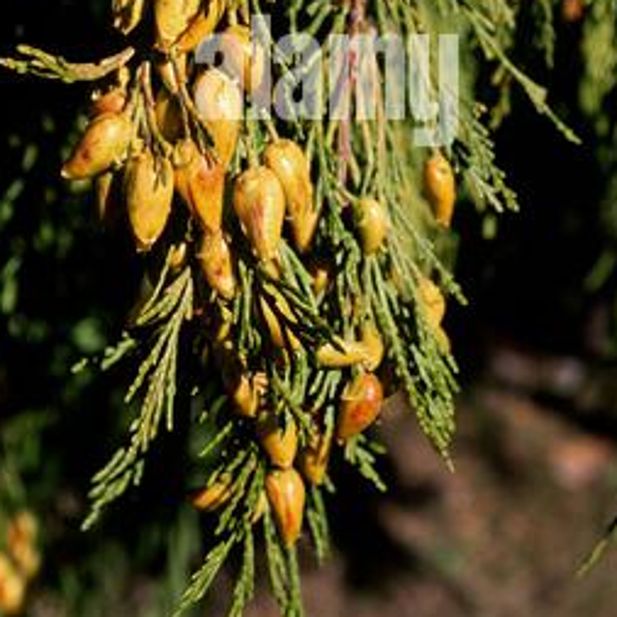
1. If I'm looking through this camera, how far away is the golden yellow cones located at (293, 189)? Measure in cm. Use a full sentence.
From the viewpoint of this photo, the golden yellow cones located at (293, 189) is 43.4 centimetres away.
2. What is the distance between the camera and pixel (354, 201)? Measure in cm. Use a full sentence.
Along the camera's viewing axis, pixel (354, 201) is 47.5 centimetres out.
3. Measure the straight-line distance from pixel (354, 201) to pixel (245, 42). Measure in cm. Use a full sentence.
distance from pixel (354, 201) to pixel (245, 42) is roughly 6.3 centimetres
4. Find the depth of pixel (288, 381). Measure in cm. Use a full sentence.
Seen from the camera, pixel (288, 381) lies at a depth of 45.2 centimetres.
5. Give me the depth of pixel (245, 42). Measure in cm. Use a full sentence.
The distance from the camera to pixel (245, 42) is 43.0 centimetres.
